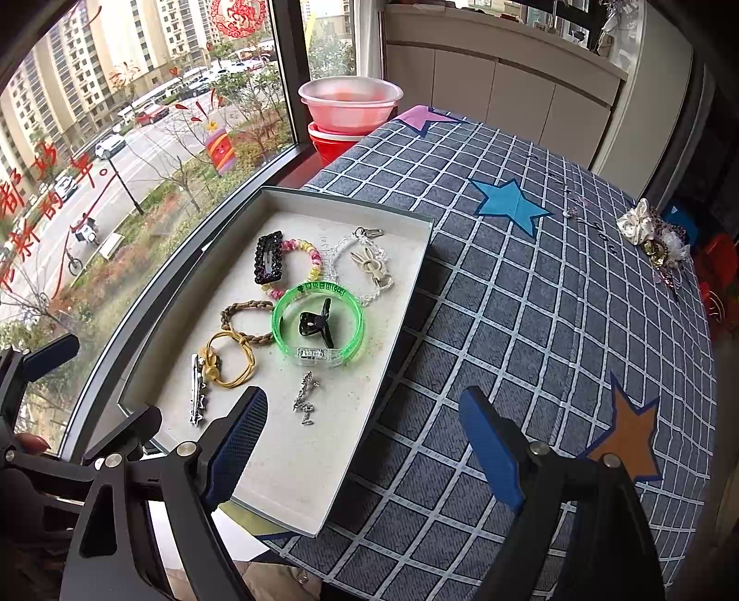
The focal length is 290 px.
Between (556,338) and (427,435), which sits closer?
(427,435)

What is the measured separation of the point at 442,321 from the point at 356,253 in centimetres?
10.9

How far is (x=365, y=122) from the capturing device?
852 mm

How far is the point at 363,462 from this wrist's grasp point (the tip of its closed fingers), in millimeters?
95

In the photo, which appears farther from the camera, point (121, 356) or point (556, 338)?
point (121, 356)

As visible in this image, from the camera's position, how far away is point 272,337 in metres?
0.234

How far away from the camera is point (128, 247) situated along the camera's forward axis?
25.33 inches

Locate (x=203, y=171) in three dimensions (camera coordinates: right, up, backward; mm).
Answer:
(-545, 497, -776)

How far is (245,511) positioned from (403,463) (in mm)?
128

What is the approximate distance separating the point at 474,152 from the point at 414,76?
3.577 feet

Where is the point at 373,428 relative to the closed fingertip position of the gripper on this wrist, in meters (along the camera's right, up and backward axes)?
(0.008, -0.049, -0.075)

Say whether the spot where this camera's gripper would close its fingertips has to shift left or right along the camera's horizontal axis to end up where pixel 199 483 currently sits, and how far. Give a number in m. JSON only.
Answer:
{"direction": "left", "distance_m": 0.046}

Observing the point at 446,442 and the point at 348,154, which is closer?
the point at 446,442

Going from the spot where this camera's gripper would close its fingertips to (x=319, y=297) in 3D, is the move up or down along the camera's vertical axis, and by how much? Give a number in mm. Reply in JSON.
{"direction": "up", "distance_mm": 53}

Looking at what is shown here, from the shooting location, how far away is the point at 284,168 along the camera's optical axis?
1.045 m

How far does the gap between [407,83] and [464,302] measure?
1411 mm

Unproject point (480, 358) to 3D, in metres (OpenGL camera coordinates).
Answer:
(0.101, -0.037, -0.226)

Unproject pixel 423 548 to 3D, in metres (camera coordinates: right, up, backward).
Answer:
(0.046, -0.172, -0.154)

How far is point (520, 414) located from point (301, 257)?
0.830 ft

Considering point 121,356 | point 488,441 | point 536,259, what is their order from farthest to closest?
point 121,356
point 536,259
point 488,441

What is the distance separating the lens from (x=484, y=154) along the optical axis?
396mm

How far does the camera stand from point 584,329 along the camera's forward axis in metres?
0.233

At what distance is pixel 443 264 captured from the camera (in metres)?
0.279

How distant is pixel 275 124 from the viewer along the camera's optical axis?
0.961 metres

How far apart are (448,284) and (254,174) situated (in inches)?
41.94

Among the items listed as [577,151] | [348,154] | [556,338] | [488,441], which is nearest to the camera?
[488,441]

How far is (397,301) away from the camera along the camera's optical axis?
0.255m
